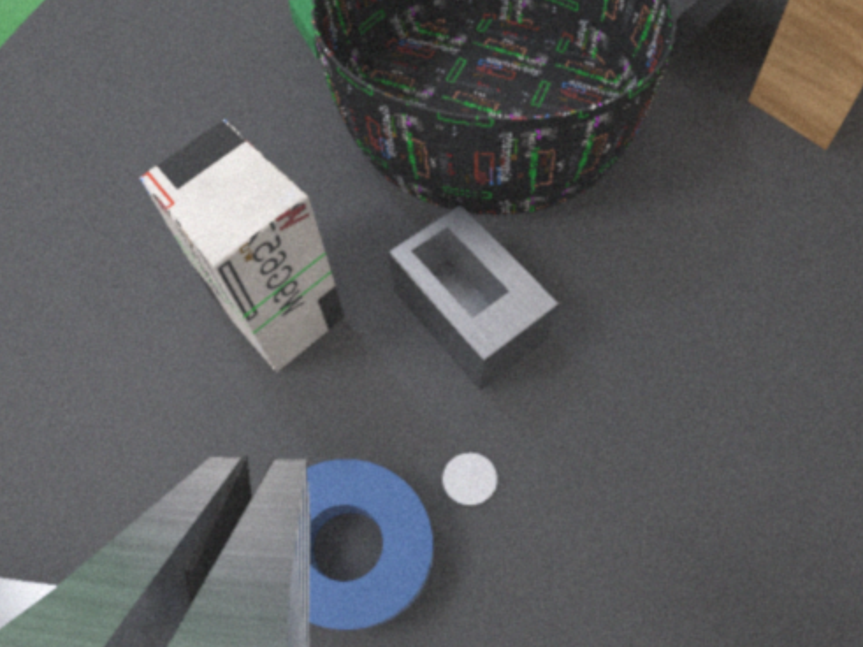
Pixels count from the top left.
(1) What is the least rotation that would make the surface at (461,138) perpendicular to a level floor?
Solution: 1 degree
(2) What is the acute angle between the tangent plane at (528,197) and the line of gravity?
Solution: 13 degrees
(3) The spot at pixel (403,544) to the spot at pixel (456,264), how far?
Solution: 14 centimeters
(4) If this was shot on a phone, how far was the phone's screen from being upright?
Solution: 63 degrees
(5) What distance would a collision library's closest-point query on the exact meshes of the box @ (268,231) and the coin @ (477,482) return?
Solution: 9 centimeters
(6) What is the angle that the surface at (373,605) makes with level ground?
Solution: 0 degrees
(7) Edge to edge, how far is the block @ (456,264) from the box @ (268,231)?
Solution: 3 centimeters
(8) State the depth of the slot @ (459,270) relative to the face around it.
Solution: 3 centimeters
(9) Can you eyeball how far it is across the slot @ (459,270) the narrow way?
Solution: 2 centimeters
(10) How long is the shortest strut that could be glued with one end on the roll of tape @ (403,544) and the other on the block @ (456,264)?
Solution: 6 centimeters
